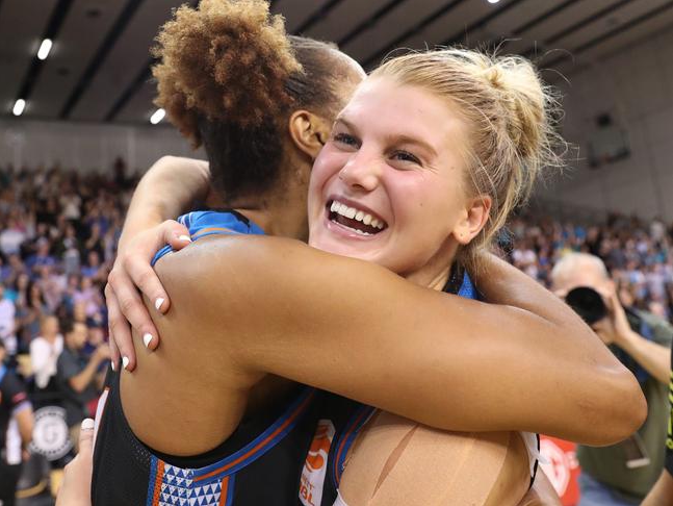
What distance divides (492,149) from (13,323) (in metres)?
6.81

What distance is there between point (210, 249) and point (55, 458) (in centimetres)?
481

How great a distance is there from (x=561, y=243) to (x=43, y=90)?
37.6 ft

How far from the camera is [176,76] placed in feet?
4.91

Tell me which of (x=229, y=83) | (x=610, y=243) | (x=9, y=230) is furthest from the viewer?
(x=610, y=243)

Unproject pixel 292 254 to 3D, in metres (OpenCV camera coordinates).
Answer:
(-0.06, 0.00, 1.03)

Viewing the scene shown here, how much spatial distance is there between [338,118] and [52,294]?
27.4 feet

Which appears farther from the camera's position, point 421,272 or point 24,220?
point 24,220

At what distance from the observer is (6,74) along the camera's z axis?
43.4 ft

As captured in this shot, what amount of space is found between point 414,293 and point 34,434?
197 inches

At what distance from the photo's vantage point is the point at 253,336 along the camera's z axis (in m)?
1.02

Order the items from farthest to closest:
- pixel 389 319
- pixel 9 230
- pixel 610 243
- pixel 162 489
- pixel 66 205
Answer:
pixel 610 243
pixel 66 205
pixel 9 230
pixel 162 489
pixel 389 319

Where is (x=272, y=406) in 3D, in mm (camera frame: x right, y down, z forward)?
(-112, 267, 1223)

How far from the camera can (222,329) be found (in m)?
1.02

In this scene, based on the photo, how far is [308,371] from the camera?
3.38 ft

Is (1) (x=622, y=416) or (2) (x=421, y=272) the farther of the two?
(2) (x=421, y=272)

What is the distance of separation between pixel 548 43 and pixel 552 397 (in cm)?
1257

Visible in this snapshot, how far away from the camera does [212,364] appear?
1049mm

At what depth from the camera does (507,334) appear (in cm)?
105

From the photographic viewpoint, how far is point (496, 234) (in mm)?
1533

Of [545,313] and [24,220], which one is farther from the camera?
[24,220]

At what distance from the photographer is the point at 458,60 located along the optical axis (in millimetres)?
1331

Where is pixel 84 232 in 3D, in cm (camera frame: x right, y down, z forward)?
(-416, -34, 1163)
